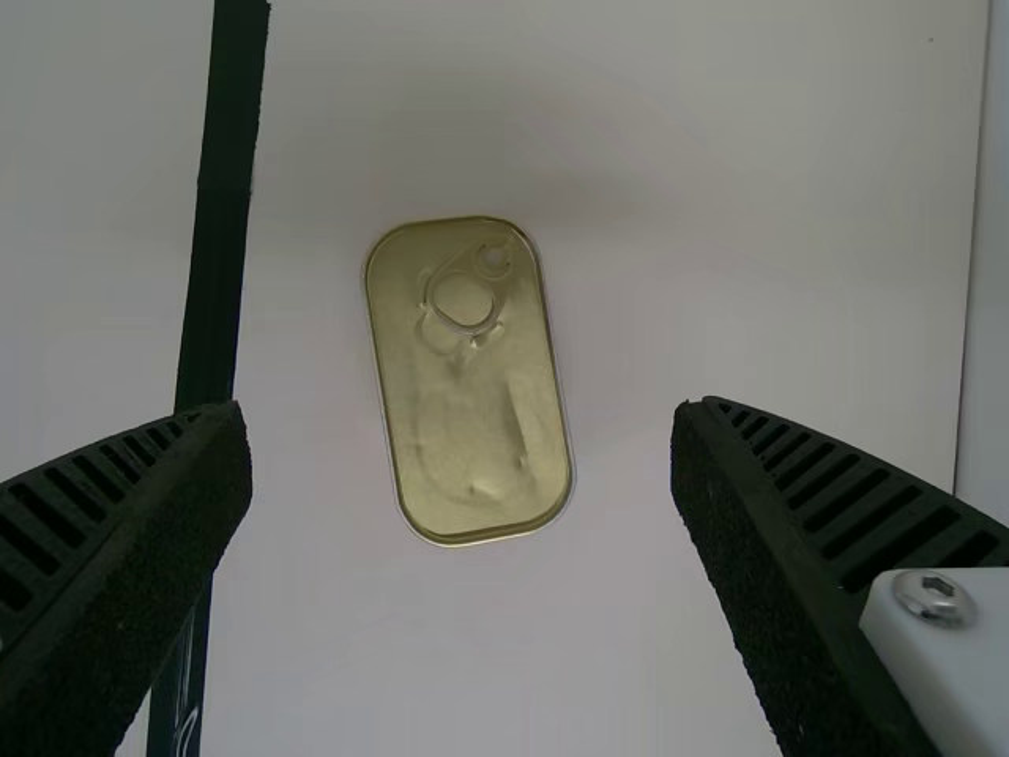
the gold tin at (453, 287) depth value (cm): 19.2
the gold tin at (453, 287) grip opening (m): 0.054
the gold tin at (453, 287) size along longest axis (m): 0.099
